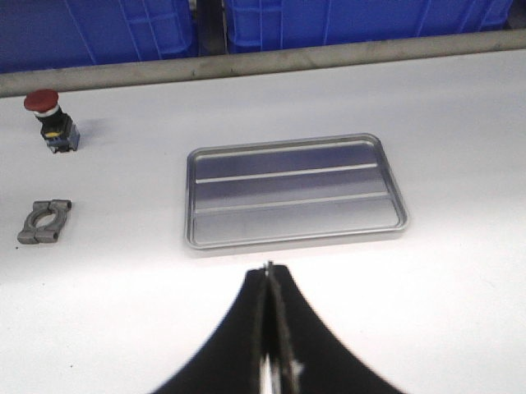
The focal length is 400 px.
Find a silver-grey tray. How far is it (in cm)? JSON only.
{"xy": [300, 189], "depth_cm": 46.0}
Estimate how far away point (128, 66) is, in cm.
58.3
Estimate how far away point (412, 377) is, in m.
0.332
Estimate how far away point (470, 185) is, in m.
0.455
